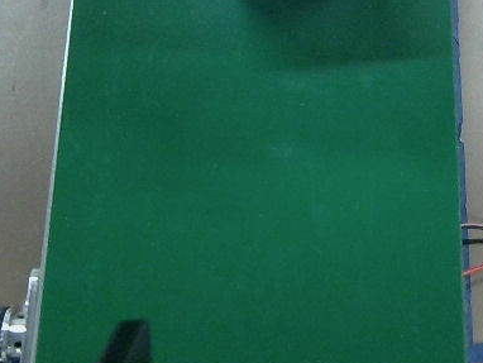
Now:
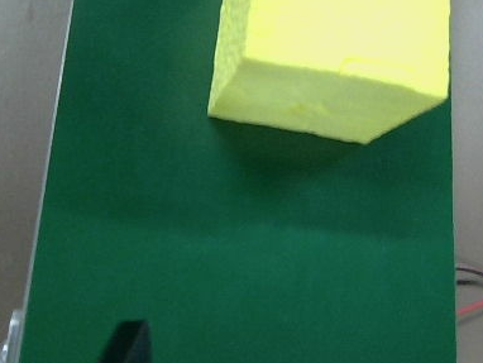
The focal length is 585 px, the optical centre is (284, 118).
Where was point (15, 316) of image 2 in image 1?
[34, 274]
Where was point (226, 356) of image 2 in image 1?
[230, 308]
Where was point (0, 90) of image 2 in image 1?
[20, 73]
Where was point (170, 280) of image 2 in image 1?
[173, 238]
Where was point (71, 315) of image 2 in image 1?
[82, 272]
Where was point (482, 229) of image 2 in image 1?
out of view
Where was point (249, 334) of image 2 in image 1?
[252, 287]
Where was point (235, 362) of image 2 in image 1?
[239, 314]
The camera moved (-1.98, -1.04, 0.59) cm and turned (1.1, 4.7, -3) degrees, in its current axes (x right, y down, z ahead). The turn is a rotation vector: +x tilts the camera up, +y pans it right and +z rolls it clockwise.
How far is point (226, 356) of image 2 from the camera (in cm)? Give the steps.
In image 1: (230, 308)
Lens distortion: small
Corrected for the turn = (230, 308) rotated by (-1.1, -4.7, 3) degrees = (170, 318)
Shift in x = 170 - 226 = -56 px
Pixels from centre = 170 - 284 = -114 px
Depth = (focal length * move right - pixels from centre * move ahead) / shift = (585 * (-1.98) - (-114) * 0.59) / (-56) = (-1158.3 - (-67.26)) / (-56) = -1091.04 / (-56) = 19.5 cm
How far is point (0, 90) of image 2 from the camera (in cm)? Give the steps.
In image 1: (20, 73)
Lens distortion: small
Corrected for the turn = (20, 73) rotated by (-1.1, -4.7, 3) degrees = (-37, 67)
Shift in x = -37 - 0 = -37 px
Pixels from centre = -37 - 284 = -321 px
Depth = (focal length * move right - pixels from centre * move ahead) / shift = (585 * (-1.98) - (-321) * 0.59) / (-37) = (-1158.3 - (-189.39)) / (-37) = -968.91 / (-37) = 26.2 cm
